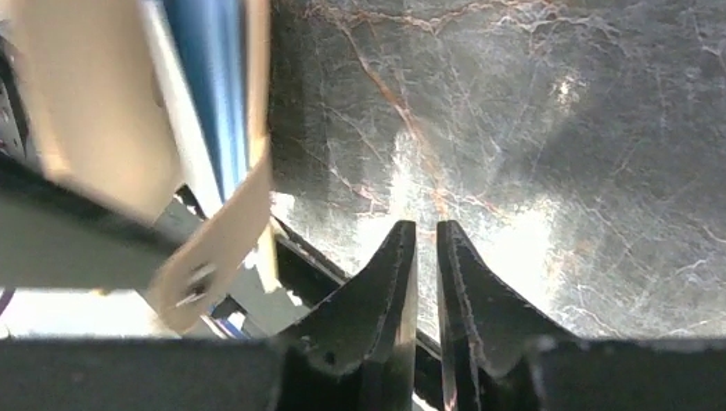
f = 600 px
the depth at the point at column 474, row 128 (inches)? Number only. 6.0
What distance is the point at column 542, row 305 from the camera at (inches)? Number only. 6.4
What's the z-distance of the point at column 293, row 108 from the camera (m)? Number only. 0.207
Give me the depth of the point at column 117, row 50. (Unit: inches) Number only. 6.2
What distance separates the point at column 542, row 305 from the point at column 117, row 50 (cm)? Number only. 13.0
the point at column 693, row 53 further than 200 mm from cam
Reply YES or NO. NO.
